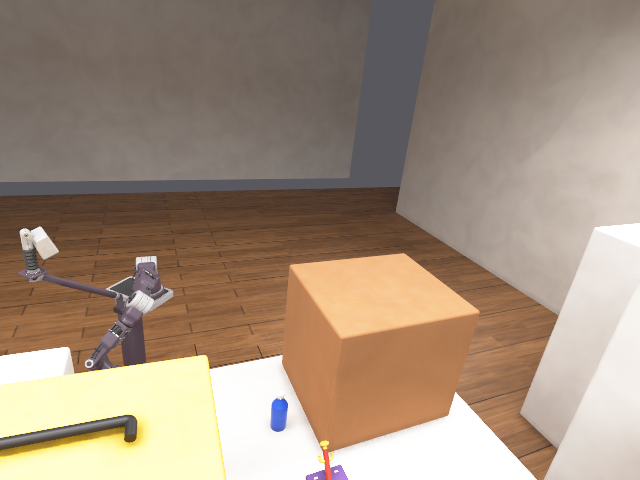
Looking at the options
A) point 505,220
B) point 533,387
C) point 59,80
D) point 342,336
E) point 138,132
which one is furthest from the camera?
point 138,132

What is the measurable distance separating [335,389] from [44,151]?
6367 mm

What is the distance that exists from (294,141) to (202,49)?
2.087 meters

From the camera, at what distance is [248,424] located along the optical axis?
1.465 m

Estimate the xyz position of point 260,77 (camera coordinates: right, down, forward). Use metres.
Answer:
(-0.980, -2.676, 6.570)

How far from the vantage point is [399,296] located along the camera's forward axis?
1.433 metres

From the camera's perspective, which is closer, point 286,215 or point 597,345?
point 597,345

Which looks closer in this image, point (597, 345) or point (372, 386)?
point (372, 386)

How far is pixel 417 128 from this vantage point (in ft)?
18.597

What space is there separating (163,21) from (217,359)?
5.169 m

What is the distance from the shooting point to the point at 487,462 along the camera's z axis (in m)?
1.418

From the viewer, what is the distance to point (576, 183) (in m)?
3.634

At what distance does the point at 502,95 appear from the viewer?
430.5 cm

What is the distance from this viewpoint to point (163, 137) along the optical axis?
20.898ft

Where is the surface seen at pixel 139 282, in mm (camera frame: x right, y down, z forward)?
(-685, 161, 1514)

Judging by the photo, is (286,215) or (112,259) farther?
(286,215)

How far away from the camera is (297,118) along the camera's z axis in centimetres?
709.0

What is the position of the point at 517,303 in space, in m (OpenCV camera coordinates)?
(1.992, 0.641, 4.024)

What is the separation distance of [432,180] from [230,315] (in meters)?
3.427

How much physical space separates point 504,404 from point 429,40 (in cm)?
457.9

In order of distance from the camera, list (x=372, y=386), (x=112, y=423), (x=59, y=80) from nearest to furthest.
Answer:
1. (x=112, y=423)
2. (x=372, y=386)
3. (x=59, y=80)

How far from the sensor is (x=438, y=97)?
5.226 metres

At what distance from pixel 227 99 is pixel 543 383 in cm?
589.9
